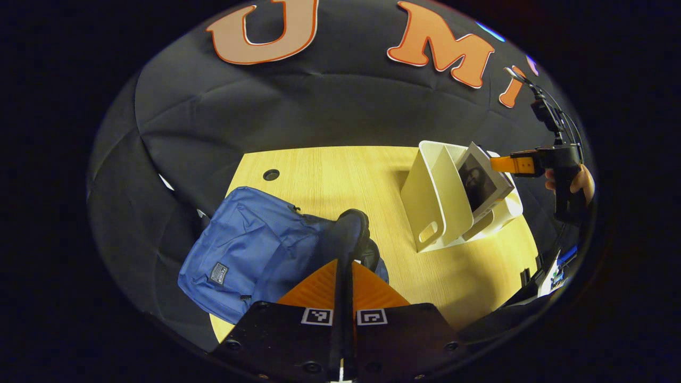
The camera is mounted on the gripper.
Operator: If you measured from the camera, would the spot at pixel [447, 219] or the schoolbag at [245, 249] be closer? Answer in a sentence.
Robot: Looking at the spot at pixel [447, 219] and the schoolbag at [245, 249], the camera sits closer to the schoolbag at [245, 249].
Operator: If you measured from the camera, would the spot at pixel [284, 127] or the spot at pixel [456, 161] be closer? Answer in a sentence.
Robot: Looking at the spot at pixel [284, 127] and the spot at pixel [456, 161], the camera sits closer to the spot at pixel [456, 161].
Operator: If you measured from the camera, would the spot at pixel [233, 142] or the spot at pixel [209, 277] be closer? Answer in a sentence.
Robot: Looking at the spot at pixel [233, 142] and the spot at pixel [209, 277], the camera sits closer to the spot at pixel [209, 277].
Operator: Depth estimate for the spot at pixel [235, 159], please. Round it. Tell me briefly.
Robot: The spot at pixel [235, 159] sits 23 in from the camera.
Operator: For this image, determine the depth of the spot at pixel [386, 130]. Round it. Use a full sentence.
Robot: The distance between the camera and the spot at pixel [386, 130] comes out to 22 in.
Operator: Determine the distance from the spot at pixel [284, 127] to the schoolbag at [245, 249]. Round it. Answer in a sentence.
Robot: A string stretched from the spot at pixel [284, 127] to the schoolbag at [245, 249] would measure 17 in.
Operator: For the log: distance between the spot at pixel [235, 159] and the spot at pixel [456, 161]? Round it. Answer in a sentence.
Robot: The 3D distance between the spot at pixel [235, 159] and the spot at pixel [456, 161] comes to 31 in.
